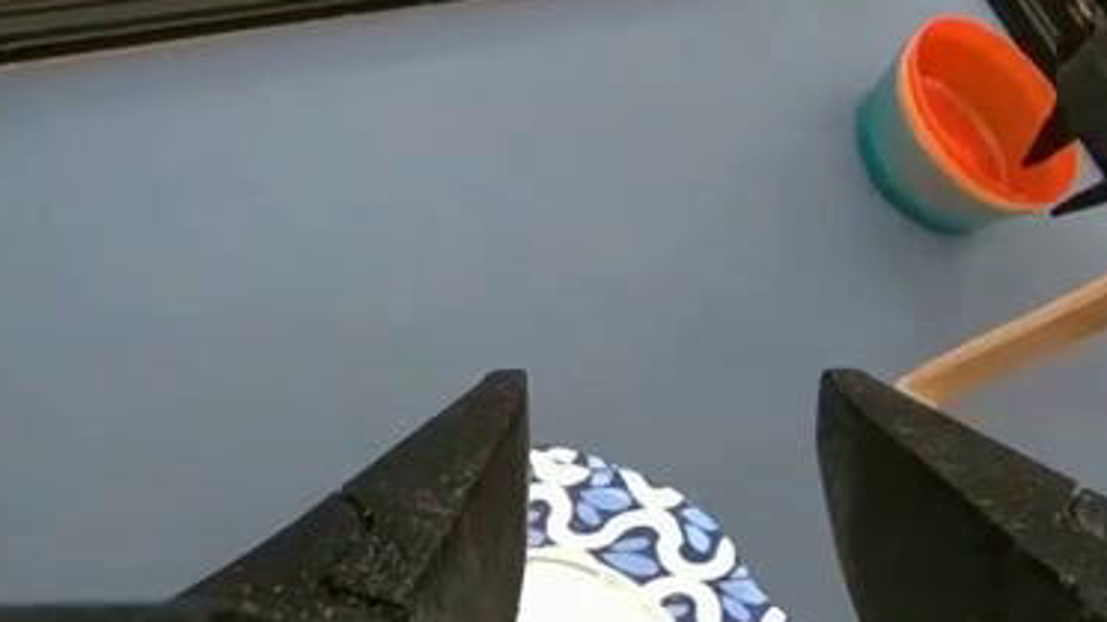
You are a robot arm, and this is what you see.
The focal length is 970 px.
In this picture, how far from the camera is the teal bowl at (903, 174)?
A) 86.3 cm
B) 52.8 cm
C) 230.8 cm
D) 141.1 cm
B
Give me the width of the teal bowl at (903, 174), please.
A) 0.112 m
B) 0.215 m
A
